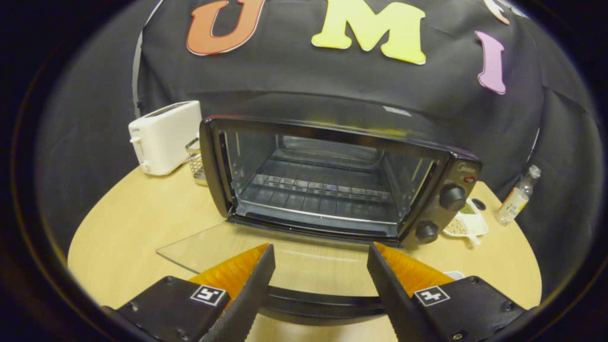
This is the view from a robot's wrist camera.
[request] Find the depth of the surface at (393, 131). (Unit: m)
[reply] 0.188 m from the camera.
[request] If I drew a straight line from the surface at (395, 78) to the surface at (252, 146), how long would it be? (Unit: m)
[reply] It comes to 0.466 m.
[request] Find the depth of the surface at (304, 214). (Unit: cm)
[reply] It's 27.7 cm away.
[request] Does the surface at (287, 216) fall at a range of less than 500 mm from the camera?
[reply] Yep.
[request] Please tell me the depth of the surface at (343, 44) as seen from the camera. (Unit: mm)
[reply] Roughly 431 mm.
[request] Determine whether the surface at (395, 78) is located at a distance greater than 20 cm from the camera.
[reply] Yep.
